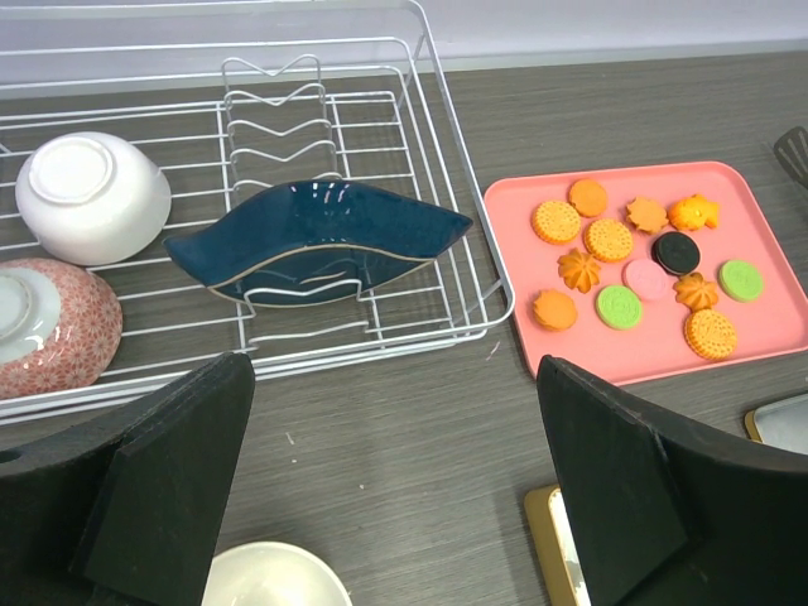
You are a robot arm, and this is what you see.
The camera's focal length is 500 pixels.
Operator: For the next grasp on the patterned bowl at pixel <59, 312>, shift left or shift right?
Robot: Left.
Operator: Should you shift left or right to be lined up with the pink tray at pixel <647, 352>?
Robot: I'd say right.
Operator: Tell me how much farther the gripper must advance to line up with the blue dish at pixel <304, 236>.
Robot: Something like 14.7 centimetres.
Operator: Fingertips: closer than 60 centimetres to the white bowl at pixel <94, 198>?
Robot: yes
